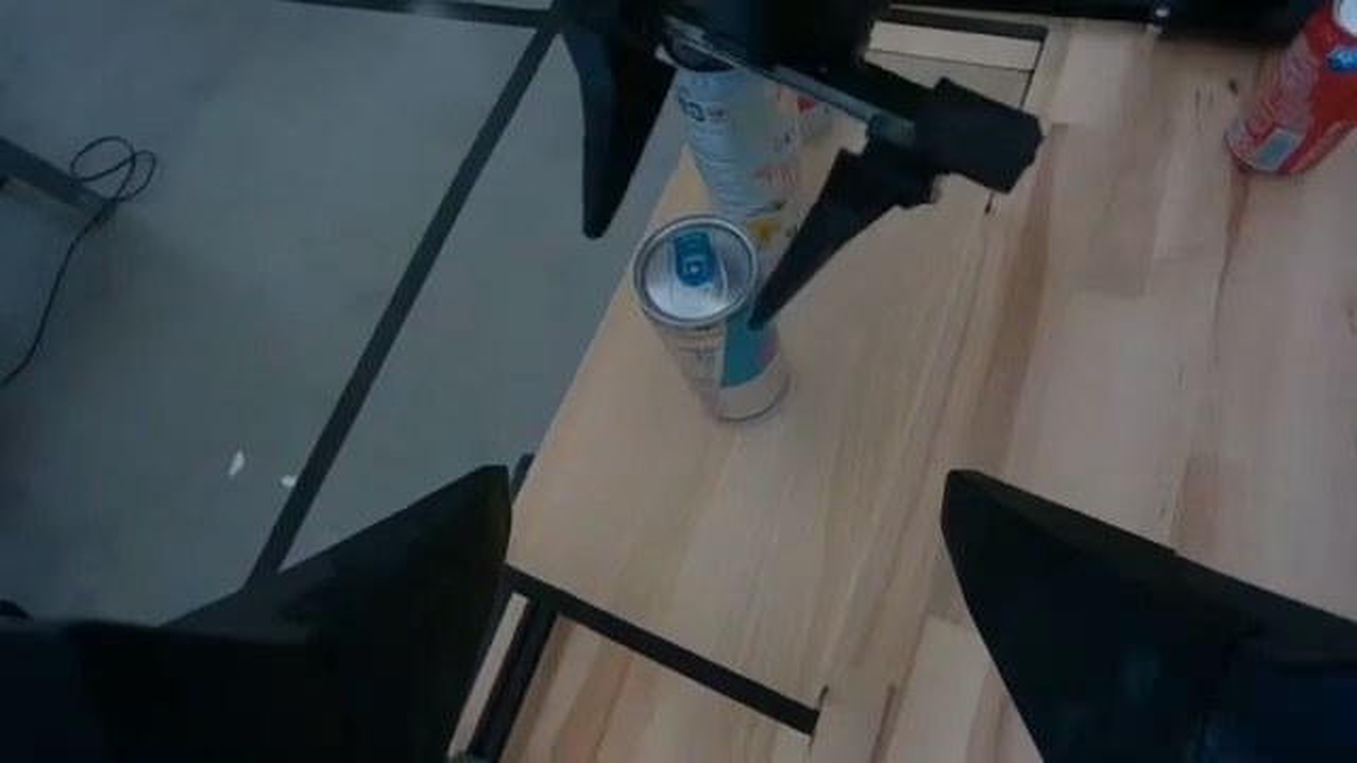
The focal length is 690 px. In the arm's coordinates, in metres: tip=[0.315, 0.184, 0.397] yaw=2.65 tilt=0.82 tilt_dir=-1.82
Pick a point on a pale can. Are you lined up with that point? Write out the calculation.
Pale can: at (694, 272)
Spot straight below the gripper: (838, 647)
Gap right in the image ≈ -0.036 m
Gap up in the image ≈ 0.133 m
Image right, in the arm's axes = (cos(yaw), sin(yaw)) = (cos(2.65), sin(2.65)) = (-0.882, 0.472)
Image up, in the arm's axes = (-sin(yaw), cos(yaw)) = (-0.472, -0.882)
Move = gap right * image right + gap up * image up = -0.036 * (-0.882, 0.472) + 0.133 * (-0.472, -0.882) = (-0.031, -0.134) m
Target = tip + move = (0.315, 0.184) + (-0.031, -0.134) = (0.284, 0.050) m
Length of the move = sqrt((-0.031)^2 + (-0.134)^2) = 0.138 m
Lined up (within 0.02 m)? 0.138 >= 0.02, so no
